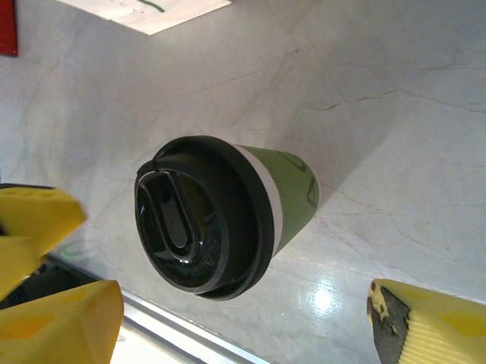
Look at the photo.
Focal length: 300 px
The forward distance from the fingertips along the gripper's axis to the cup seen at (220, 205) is 4.4 cm.
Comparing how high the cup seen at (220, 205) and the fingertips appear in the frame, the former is higher.
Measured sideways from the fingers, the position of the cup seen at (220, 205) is 1.0 cm to the left.
